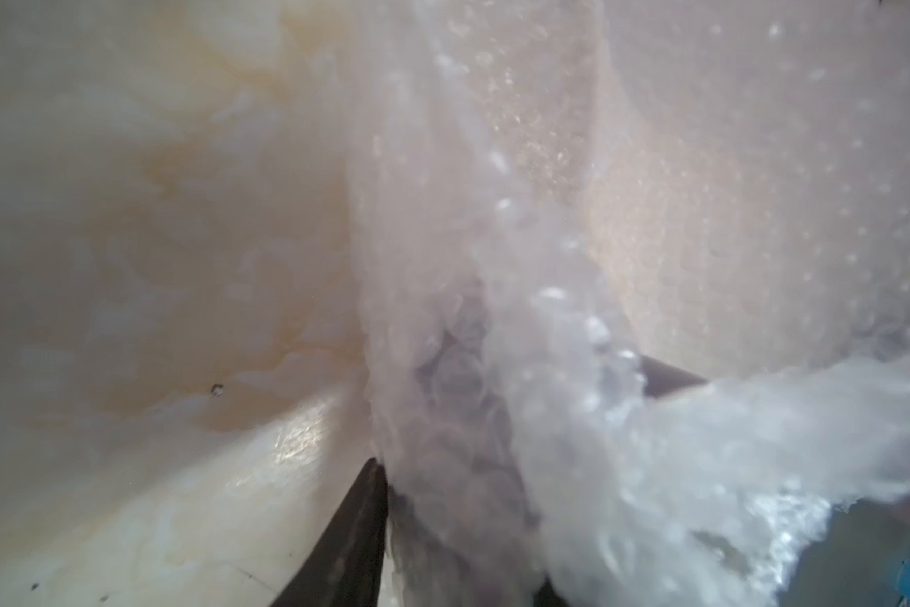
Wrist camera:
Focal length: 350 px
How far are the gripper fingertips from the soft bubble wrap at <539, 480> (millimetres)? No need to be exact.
About 27 mm
